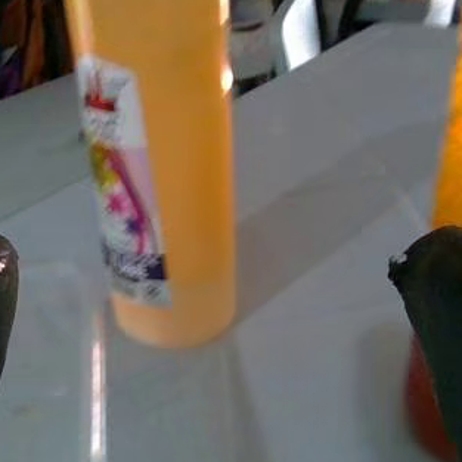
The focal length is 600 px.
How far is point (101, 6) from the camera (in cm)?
18.2
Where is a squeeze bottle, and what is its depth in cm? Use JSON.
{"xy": [151, 111], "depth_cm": 19.4}
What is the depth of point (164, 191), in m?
0.208
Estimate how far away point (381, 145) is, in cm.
38.9
